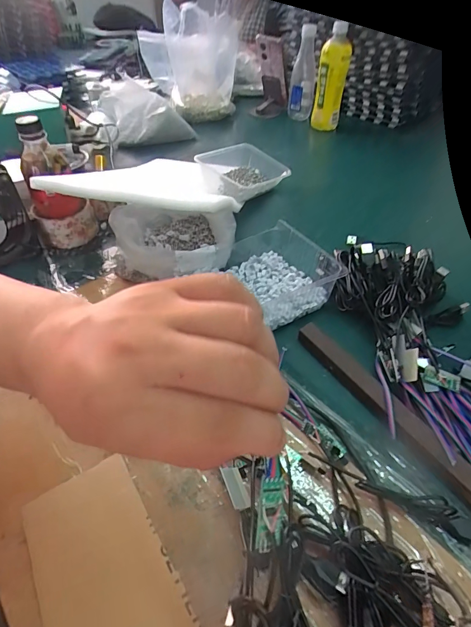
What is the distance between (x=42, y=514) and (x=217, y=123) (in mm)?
852

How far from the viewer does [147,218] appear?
0.508m

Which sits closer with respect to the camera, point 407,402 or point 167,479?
point 167,479

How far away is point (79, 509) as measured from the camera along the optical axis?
28.5cm

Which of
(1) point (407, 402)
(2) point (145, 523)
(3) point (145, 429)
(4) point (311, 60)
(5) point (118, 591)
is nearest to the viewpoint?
(3) point (145, 429)

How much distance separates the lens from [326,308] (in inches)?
17.52

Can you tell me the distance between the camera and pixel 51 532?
275 mm

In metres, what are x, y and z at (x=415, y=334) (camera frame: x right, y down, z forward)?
(0.189, 0.022, 0.372)

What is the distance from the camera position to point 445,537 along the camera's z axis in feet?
0.909

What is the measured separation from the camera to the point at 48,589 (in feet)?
0.829

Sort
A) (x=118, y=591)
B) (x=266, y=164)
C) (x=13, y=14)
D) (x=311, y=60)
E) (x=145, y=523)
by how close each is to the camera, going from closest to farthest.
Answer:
(x=118, y=591) → (x=145, y=523) → (x=266, y=164) → (x=311, y=60) → (x=13, y=14)

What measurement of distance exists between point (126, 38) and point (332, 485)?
1603 mm

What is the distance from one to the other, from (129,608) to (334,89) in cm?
91.4

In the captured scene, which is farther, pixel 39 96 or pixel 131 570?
pixel 39 96

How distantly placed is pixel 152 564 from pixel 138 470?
0.072 metres

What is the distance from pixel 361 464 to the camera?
1.042 ft

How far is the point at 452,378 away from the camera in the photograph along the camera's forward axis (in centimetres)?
34.0

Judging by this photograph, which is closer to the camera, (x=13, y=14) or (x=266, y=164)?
(x=266, y=164)

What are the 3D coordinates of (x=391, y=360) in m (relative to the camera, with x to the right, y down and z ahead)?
(0.163, 0.049, 0.371)

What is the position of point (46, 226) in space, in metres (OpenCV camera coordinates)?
(-0.266, -0.122, 0.499)

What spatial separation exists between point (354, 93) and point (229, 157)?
0.442m

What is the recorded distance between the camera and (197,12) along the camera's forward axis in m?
0.737

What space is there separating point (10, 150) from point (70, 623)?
2.527 ft
